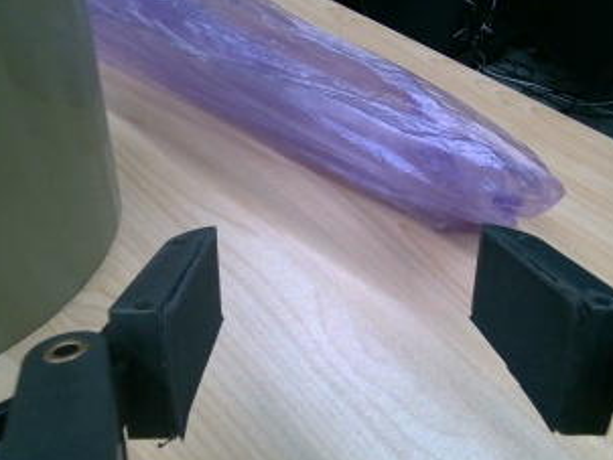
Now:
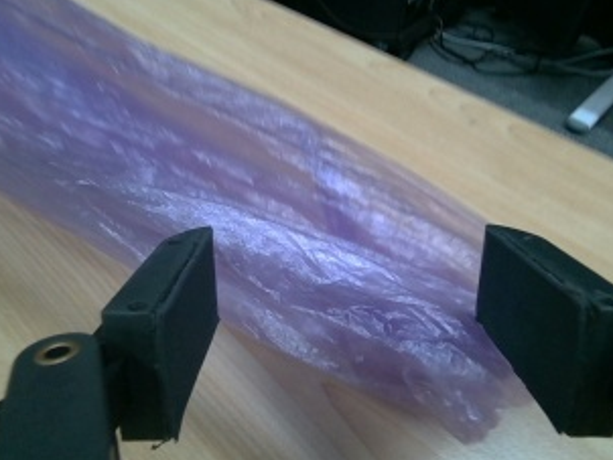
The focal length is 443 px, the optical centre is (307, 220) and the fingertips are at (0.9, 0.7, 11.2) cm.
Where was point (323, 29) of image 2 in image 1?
[397, 33]
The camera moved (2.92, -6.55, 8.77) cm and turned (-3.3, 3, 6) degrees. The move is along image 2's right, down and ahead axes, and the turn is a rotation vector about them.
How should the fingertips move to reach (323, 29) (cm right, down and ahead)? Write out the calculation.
In image 1: (397, 33)
Lens distortion: small
Corrected for the turn = (397, 33) rotated by (3.3, -3, -6) degrees = (354, -4)
Disparity in y = -4 - 29 = -33 px
Pixels from centre = -4 - 220 = -224 px
Depth = (focal length × move down - pixels from centre × move ahead) / disparity = (443 × (-6.55) - (-224) × 8.77) / (-33) = (-2901.65 - (-1964.48)) / (-33) = -937.17 / (-33) = 28.4 cm
Right of the camera = (x - centre x) × depth / focal length = (323 - 307) × 28.4 / 443 = 1.0 cm
Down from the camera = (y - centre y) × depth / focal length = (29 - 220) × 28.4 / 443 = -12.2 cm
Offset = (right, down, depth) - fingertips = (1.0, -12.2, 28.4) - (0.9, 0.7, 11.2) = (0.1, -12.9, 17.2) cm
Between the fingers? no
